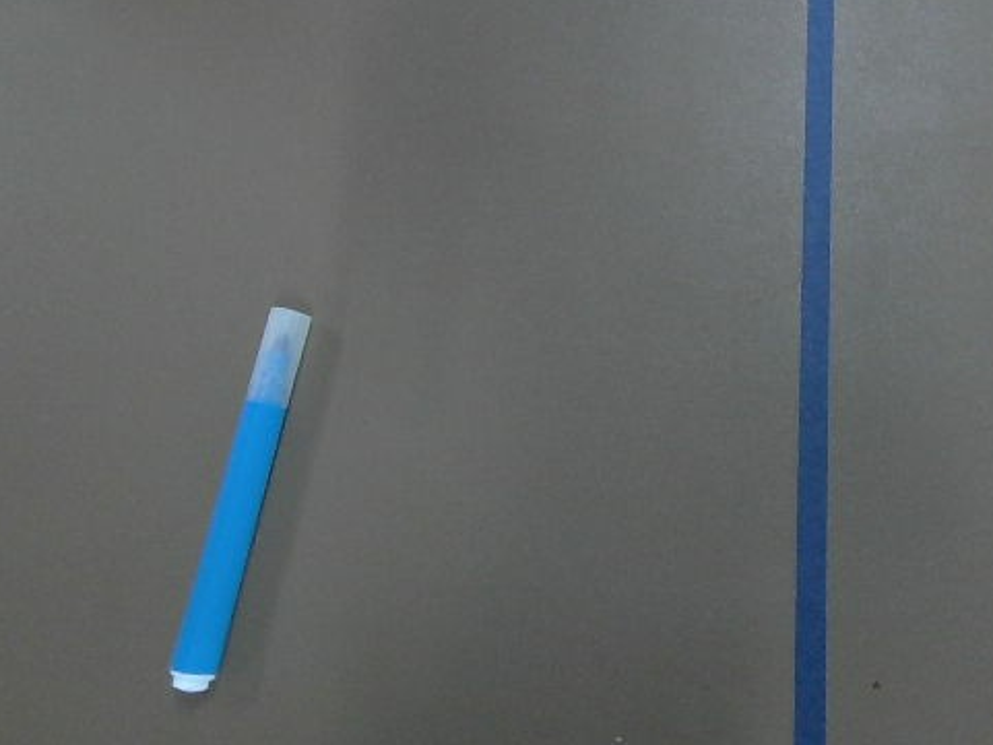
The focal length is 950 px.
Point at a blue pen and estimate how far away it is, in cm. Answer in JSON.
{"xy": [207, 624], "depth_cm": 32.2}
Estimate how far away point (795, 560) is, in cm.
32.0
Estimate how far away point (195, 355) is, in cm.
36.1
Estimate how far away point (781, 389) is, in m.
0.34
